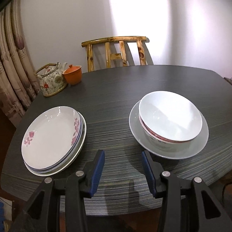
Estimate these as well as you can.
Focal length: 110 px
Farther one, the wooden chair at x=115, y=51 or the dark table at x=117, y=100? Answer in a sentence.

The farther one is the wooden chair.

distance the orange lidded cup at x=72, y=73 and the wooden chair at x=115, y=51
Tell me briefly.

~37.3 cm

Compute the norm of the vector from the dark table at x=117, y=100 to the flowered teapot at x=52, y=80. Tell me briefly.

Looks like 29.6 cm.

In this image, which is closer: the flowered teapot at x=52, y=80 or the spot at pixel x=143, y=108? Answer in a sentence.

Pretty sure it's the spot at pixel x=143, y=108.

Give me the range from the camera to the spot at pixel x=55, y=75. Tell me briefly.

Somewhere near 38.9 cm.

What depth does the camera see the spot at pixel x=81, y=39 at? Tell me briefly.

Roughly 57.1 cm.

Please tell me the depth of the spot at pixel x=111, y=29 as seen from the camera. Tell me briefly.

Close to 53.2 cm.

